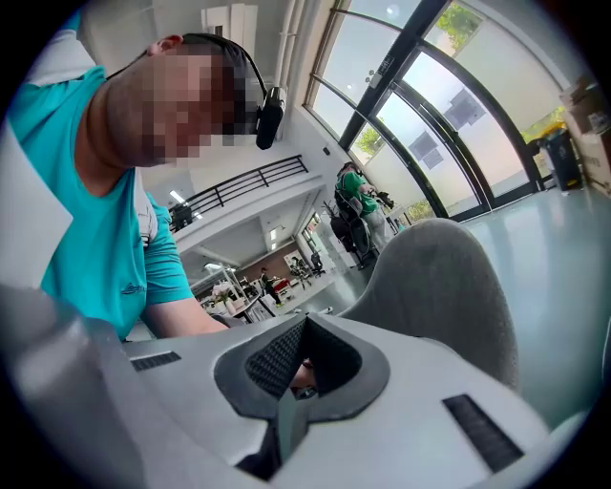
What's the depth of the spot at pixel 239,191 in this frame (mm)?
Estimated at 3364 mm.
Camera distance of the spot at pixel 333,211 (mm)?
I'd say 3106 mm.
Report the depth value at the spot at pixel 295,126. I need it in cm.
339.1 cm.
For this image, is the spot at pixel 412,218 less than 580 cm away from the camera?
Yep
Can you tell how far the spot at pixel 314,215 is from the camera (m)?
I'd say 5.431 m.
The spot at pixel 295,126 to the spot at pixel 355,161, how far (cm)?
I'd say 209.1 cm.
